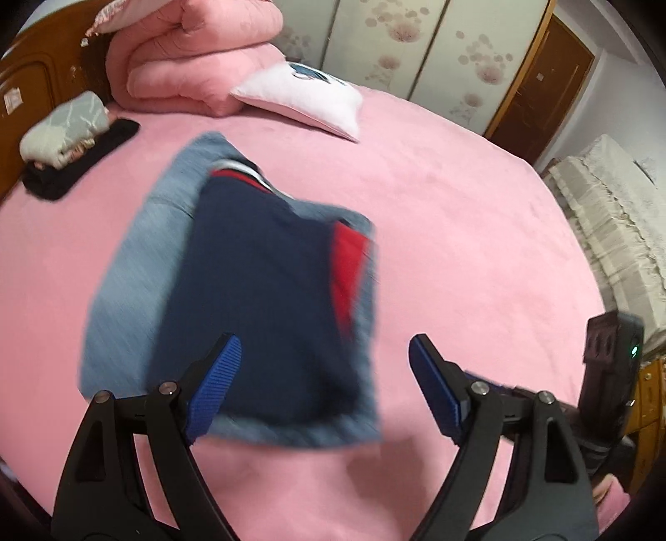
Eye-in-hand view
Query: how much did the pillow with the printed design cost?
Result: can't tell from the photo
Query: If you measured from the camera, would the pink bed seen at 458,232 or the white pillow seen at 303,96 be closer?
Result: the pink bed
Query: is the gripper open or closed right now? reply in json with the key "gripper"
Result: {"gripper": "open"}
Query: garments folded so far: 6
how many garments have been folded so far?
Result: 6 garments
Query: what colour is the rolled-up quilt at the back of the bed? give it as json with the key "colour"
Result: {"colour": "pink"}
